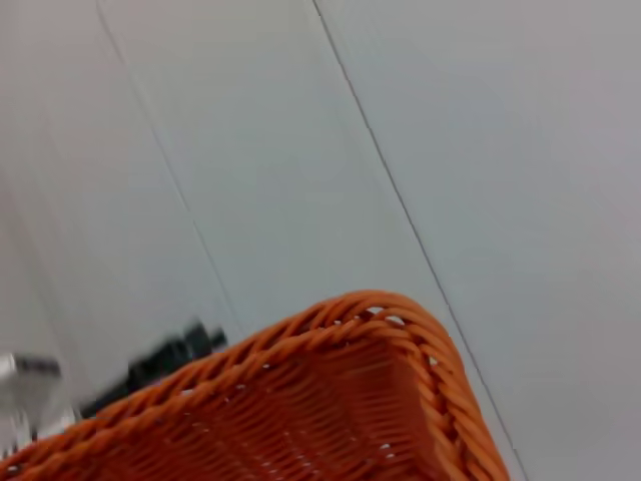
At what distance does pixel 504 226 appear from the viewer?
49.8 cm

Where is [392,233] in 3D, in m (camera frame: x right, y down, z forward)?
(0.060, -0.007, 0.562)

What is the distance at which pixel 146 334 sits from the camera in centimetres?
77.0

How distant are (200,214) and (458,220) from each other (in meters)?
0.29

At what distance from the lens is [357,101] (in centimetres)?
55.2

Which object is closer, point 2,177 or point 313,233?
point 313,233

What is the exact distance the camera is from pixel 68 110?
0.74 meters

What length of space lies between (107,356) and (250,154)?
15.05 inches

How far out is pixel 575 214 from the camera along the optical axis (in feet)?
1.51

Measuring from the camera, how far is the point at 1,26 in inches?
30.55

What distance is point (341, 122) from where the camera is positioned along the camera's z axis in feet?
1.85

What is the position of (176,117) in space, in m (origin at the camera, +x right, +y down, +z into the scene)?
(-0.163, -0.135, 0.660)

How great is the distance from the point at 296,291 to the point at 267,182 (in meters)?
0.12

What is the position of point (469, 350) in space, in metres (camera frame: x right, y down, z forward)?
(0.127, 0.097, 0.544)

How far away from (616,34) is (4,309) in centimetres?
79.5

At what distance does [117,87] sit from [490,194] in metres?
0.44

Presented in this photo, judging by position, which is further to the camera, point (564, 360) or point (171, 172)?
point (171, 172)

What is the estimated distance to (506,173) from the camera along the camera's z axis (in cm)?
48.6

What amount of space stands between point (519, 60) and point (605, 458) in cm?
32.2

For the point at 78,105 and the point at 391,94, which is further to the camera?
the point at 78,105

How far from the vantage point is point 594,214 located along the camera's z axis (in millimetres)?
452
